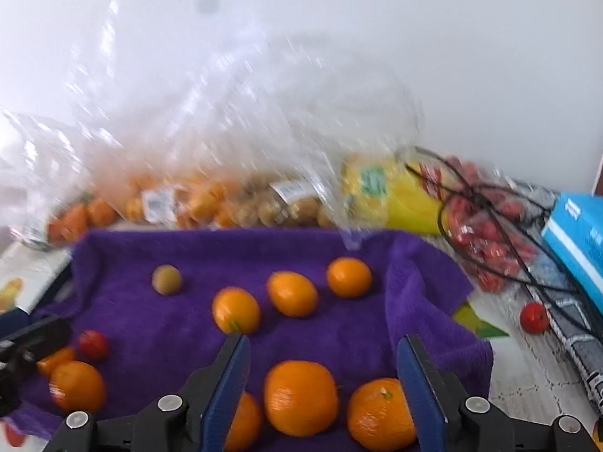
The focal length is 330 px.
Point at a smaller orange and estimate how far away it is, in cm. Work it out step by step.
Location: (348, 275)
Opposite edges: (326, 277), (372, 277)
Size in pixels = 372 - 326 = 46 px
True size ≈ 3.5 cm
Depth = focal length * true size / size in pixels = 330 * 3.5 / 46 = 25.1 cm
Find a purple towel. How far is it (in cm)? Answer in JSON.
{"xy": [162, 337], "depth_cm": 22.6}
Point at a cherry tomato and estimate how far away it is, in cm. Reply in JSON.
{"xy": [94, 347], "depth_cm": 19.6}
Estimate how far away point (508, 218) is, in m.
0.291
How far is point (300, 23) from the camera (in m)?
0.321
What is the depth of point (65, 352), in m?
0.183
